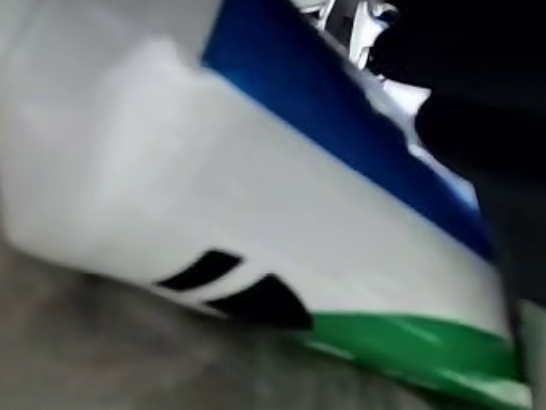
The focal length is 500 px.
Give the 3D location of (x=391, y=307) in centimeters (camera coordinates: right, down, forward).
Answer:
(2.4, 2.1, 10.5)

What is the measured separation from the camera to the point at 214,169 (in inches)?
3.31

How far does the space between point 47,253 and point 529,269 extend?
8.7 cm

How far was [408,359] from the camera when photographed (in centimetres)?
11.9

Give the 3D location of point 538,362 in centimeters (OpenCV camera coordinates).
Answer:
(5.6, 3.3, 11.0)

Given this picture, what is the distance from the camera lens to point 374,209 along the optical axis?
96mm

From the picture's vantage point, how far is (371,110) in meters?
0.095

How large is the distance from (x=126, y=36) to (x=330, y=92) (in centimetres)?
3.6

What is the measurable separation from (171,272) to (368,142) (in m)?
0.044

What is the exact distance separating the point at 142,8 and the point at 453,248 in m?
0.075

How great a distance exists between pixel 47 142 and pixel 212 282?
39 mm

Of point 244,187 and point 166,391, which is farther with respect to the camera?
point 166,391

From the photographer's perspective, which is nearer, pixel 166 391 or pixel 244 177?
pixel 244 177

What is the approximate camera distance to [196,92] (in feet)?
0.251

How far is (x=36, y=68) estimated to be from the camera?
0.075 m

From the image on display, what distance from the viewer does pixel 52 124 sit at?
0.252ft

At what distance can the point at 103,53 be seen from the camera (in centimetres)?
7.4

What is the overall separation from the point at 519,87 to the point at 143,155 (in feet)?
0.184

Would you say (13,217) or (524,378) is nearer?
(13,217)

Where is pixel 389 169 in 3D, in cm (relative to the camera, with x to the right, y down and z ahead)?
(2.2, -0.7, 9.5)

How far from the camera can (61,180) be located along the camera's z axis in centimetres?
8.0
